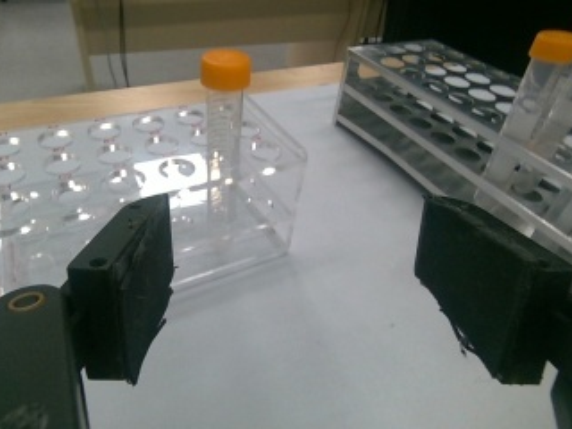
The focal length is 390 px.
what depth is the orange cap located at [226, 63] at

156 millimeters

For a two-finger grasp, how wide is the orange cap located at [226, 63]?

20 millimeters

